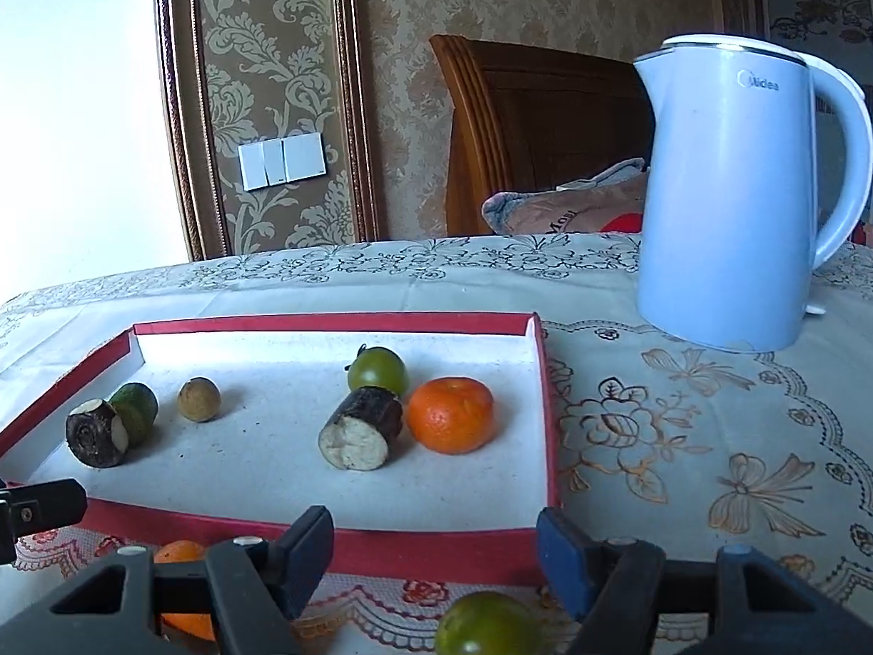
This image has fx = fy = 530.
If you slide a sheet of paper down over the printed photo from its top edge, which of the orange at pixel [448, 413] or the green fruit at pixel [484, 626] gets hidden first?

the orange

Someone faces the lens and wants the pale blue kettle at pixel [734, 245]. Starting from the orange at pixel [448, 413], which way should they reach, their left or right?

left

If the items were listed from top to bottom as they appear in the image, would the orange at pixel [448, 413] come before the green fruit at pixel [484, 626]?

yes

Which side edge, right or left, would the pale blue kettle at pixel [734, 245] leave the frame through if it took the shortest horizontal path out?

right

